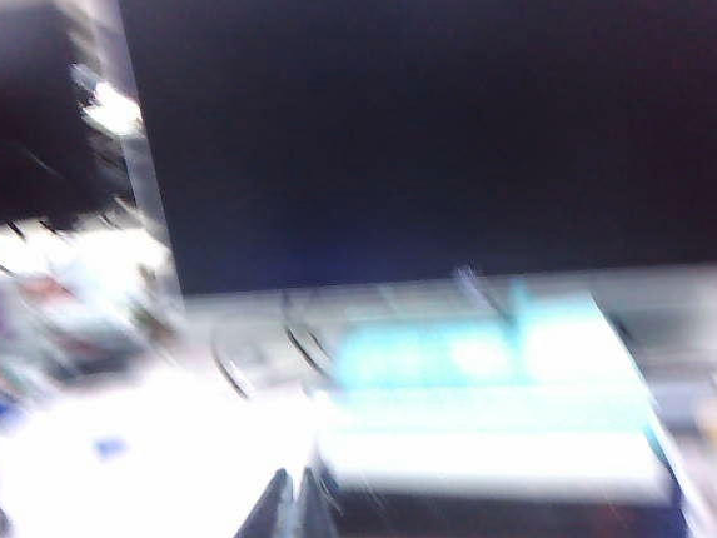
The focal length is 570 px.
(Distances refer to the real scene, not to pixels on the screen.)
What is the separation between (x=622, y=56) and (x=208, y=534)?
49.5 cm

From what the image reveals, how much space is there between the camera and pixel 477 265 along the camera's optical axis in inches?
18.37

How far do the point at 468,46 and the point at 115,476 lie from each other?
51.4 centimetres

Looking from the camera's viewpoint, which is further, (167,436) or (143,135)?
(167,436)

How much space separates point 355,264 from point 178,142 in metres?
0.17

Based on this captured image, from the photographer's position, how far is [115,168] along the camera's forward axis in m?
0.79

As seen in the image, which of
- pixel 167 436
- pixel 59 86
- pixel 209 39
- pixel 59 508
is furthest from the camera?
pixel 59 86

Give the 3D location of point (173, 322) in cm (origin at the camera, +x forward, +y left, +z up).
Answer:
(71.1, 23.1, -6.6)

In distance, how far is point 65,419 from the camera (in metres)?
0.68

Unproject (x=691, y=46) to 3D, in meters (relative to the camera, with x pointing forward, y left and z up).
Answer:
(0.392, -0.229, 0.153)

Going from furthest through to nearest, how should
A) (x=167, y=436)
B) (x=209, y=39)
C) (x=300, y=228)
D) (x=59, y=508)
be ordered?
(x=167, y=436) > (x=59, y=508) > (x=300, y=228) > (x=209, y=39)

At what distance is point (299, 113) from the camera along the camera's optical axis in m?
0.43

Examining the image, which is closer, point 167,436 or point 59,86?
point 167,436

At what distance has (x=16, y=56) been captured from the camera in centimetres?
73.3

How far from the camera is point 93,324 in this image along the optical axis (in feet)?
2.53

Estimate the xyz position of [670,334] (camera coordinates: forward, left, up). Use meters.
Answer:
(0.624, -0.337, -0.071)

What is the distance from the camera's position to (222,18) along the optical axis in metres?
0.41

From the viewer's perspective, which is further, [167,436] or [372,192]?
[167,436]

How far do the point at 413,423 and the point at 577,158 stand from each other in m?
0.24

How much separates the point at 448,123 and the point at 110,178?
0.56 meters

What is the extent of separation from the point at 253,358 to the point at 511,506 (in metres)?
0.38

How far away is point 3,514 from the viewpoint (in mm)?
519

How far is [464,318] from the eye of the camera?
23.26 inches
